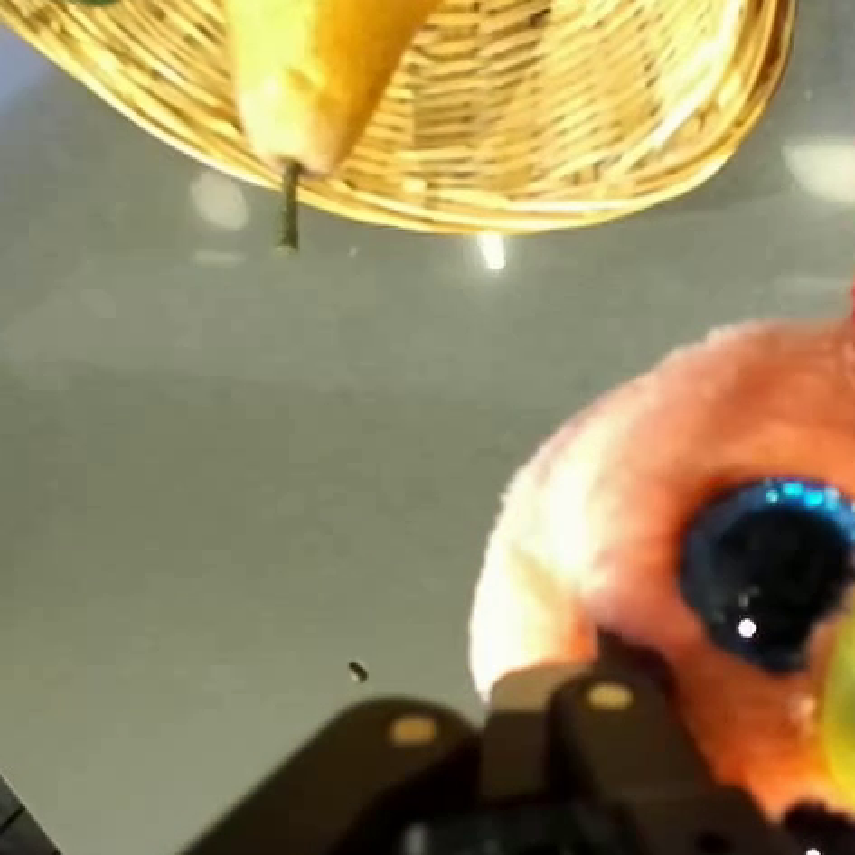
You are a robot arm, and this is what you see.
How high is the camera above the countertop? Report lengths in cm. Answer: The camera is 29.0 cm above the countertop.
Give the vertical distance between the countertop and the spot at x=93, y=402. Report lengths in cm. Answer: Measured up from the countertop, the spot at x=93, y=402 is at 0.0 cm.
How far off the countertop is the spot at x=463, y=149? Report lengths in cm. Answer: Relative to the countertop, the height of the spot at x=463, y=149 is 4.2 cm.
